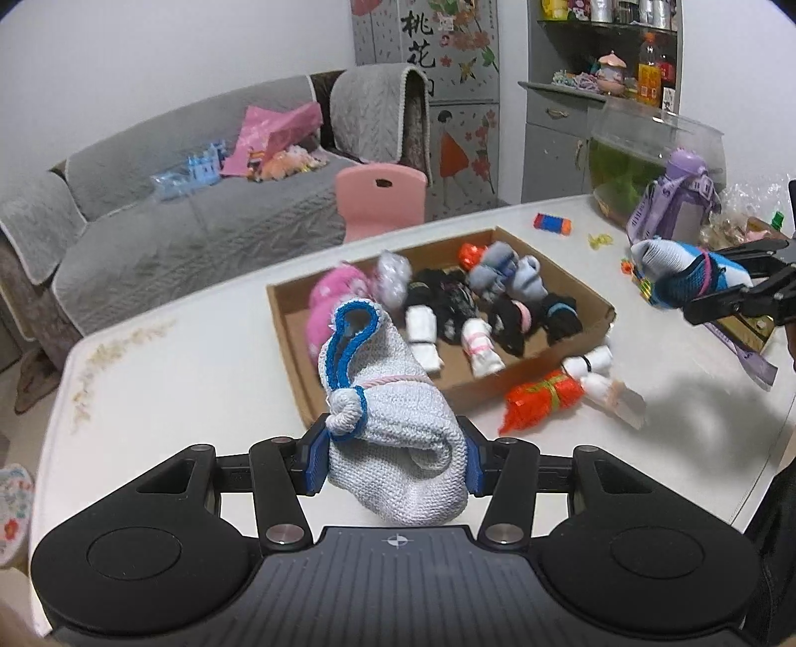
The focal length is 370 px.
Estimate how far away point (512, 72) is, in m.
1.240
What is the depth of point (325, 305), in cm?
33.8
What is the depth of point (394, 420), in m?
0.123
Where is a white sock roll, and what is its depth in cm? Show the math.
Pixel: (389, 412)
Edges: (328, 416), (449, 406)
Size in the image = sqrt((449 - 328)^2 + (416 - 406)^2) = 121 px
True size ≈ 4.3 cm
Depth = focal length * true size / size in the image = 370 * 4.3 / 121 = 13.1 cm
